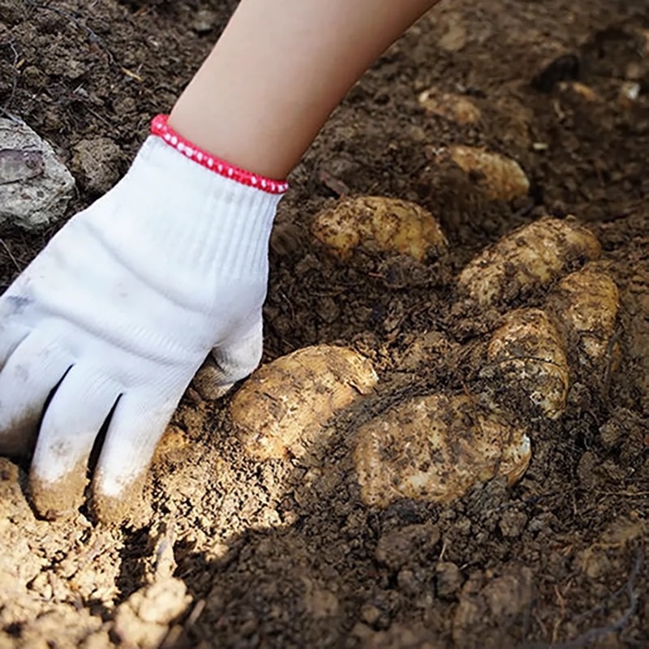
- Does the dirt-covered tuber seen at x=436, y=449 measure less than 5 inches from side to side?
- yep
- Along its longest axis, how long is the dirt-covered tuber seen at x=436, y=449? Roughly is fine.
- approx. 4 inches
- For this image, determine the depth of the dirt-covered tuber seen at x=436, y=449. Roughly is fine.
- approx. 31 inches
